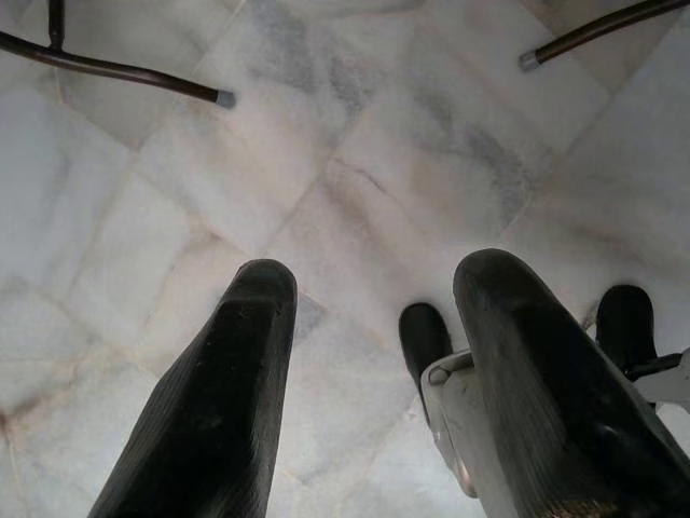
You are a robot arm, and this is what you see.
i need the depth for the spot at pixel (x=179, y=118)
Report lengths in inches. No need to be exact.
Around 28 in.

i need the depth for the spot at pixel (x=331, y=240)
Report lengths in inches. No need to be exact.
Around 26 in.

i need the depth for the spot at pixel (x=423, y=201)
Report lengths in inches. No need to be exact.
Around 26 in.

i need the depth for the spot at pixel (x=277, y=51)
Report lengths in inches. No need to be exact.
Around 27 in.

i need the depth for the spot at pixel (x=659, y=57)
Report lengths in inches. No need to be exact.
Around 25 in.

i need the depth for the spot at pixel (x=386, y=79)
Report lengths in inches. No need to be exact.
Around 26 in.

